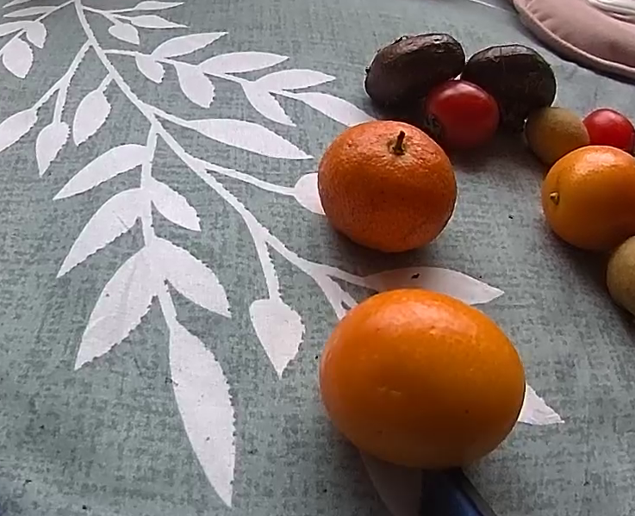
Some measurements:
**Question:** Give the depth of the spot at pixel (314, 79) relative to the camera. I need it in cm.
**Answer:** about 21.8 cm

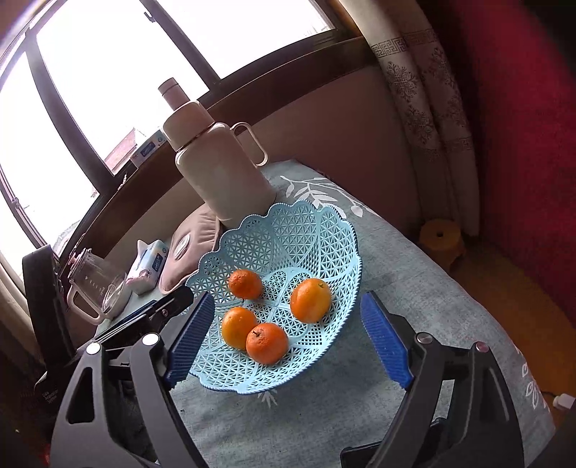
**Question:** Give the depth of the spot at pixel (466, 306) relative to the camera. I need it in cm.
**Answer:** about 12.7 cm

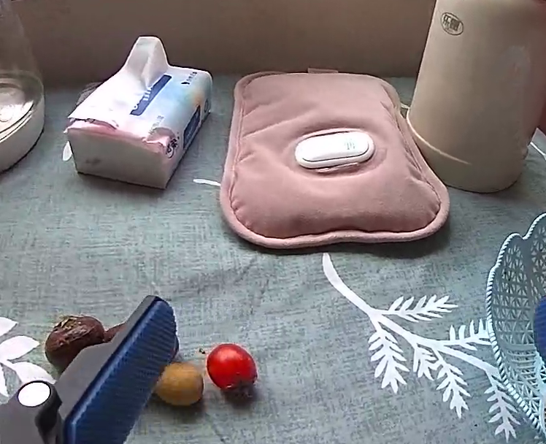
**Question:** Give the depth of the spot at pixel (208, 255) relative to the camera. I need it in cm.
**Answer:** about 30.2 cm

